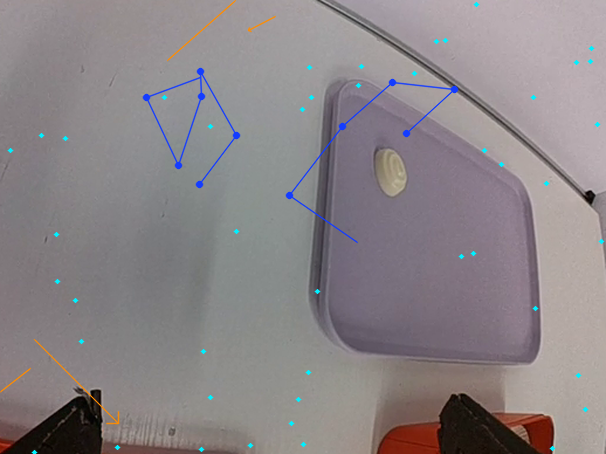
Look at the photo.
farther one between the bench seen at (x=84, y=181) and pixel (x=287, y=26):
Pixel (x=287, y=26).
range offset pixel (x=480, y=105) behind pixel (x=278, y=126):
23cm.
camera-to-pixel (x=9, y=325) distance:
16cm.
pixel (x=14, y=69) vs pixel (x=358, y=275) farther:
Pixel (x=358, y=275).
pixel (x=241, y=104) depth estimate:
27cm.
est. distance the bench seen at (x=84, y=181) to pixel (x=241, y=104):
12cm.
